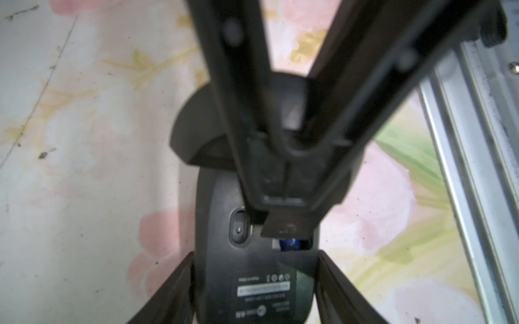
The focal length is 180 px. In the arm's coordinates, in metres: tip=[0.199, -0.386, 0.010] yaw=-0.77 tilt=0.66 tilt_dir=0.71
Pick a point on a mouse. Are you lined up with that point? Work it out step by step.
Mouse: at (253, 263)
Spot straight below the gripper: (256, 260)
Offset right in the image ≈ -0.003 m
Offset up in the image ≈ 0.007 m
Image right, in the arm's axes = (cos(yaw), sin(yaw)) = (cos(-0.77), sin(-0.77)) = (0.718, -0.696)
Image up, in the arm's axes = (-sin(yaw), cos(yaw)) = (0.696, 0.718)
Move = offset right × image right + offset up × image up = -0.003 × (0.718, -0.696) + 0.007 × (0.696, 0.718) = (0.003, 0.007) m
Target = tip + move = (0.199, -0.386) + (0.003, 0.007) = (0.202, -0.379) m
Distance to move = √(0.003² + 0.007²) = 0.008 m
Lined up (within 0.02 m)? 0.008 < 0.02, so yes
